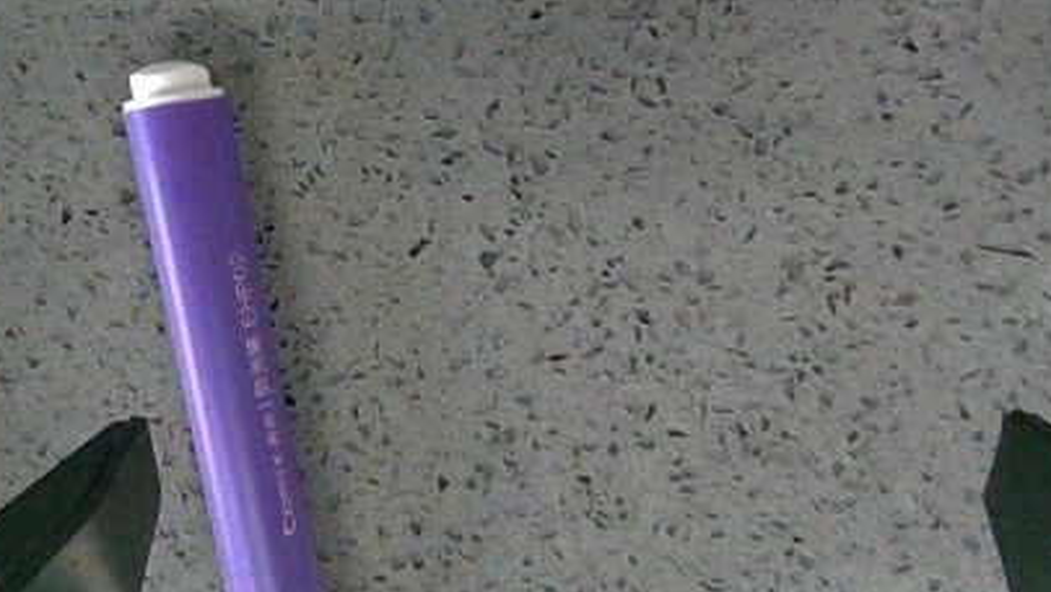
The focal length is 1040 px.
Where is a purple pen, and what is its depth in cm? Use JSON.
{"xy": [182, 133], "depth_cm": 15.0}
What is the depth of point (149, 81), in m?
0.150
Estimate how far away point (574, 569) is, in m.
0.166
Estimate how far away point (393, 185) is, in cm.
16.2
